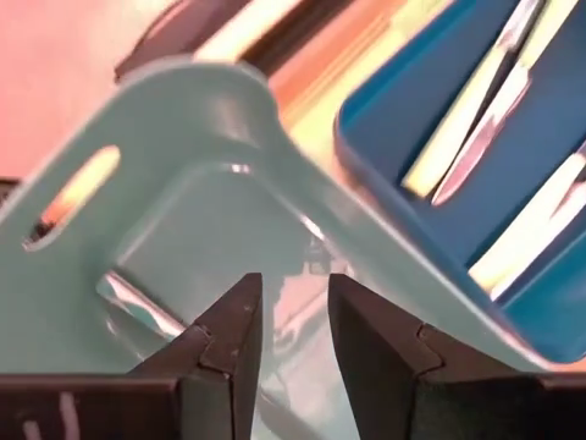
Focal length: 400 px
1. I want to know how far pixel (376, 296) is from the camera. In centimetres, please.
9.0cm.
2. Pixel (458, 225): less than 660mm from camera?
Yes.
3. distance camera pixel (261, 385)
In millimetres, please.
267mm.
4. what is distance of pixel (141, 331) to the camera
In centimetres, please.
25.0cm.
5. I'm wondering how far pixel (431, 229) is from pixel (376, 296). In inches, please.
7.8in.
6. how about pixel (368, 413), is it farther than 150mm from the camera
No.
